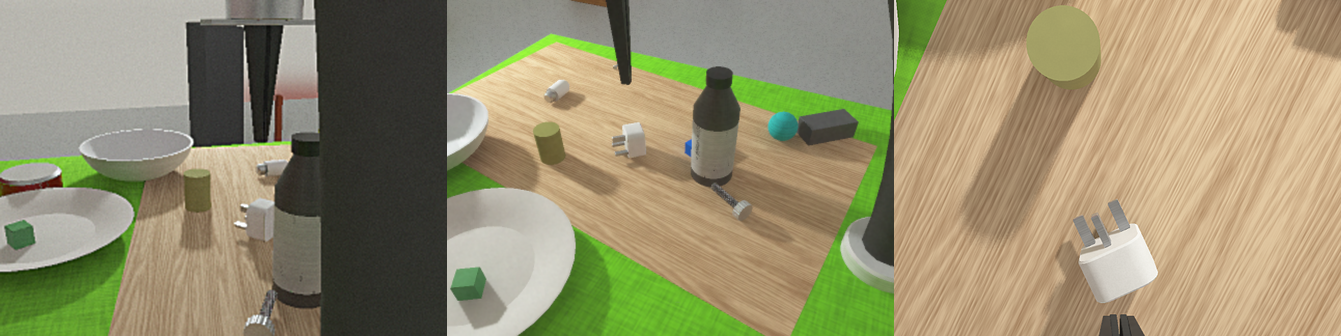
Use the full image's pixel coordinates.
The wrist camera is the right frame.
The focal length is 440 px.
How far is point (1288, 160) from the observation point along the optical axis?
0.267 meters

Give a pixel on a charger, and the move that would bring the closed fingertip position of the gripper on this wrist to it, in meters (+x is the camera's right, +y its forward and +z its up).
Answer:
(1114, 257), offset (-0.001, 0.071, 0.011)

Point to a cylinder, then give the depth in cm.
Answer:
[1064,47], 21.0 cm

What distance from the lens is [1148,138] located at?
263 millimetres

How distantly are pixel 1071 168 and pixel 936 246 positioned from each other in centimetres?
9.5

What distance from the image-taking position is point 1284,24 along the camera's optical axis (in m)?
0.259

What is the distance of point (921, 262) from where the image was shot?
0.267 m

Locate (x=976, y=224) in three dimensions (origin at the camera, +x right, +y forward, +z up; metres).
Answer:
(-0.085, 0.266, -0.034)

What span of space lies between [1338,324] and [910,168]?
0.906 ft

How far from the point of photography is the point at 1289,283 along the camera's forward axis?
274 millimetres

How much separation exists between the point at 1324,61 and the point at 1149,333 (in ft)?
0.629

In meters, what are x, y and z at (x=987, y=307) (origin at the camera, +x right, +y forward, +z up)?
(-0.080, 0.270, -0.085)

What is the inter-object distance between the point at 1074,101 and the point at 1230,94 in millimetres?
91

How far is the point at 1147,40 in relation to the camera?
258mm

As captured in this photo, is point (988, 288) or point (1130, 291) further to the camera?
point (988, 288)

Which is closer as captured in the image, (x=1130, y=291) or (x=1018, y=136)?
(x=1130, y=291)

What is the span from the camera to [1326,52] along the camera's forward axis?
26.2cm

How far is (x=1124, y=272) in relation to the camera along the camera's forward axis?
0.748 ft
